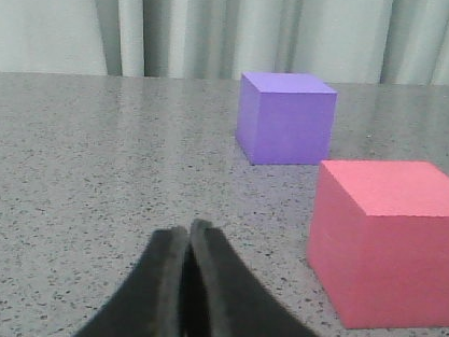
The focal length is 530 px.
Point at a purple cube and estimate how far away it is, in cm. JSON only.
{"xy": [284, 117], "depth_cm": 40.1}
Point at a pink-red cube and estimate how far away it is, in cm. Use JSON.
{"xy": [401, 240], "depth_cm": 22.7}
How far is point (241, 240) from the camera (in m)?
0.31
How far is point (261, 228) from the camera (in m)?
0.32
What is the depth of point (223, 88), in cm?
62.0
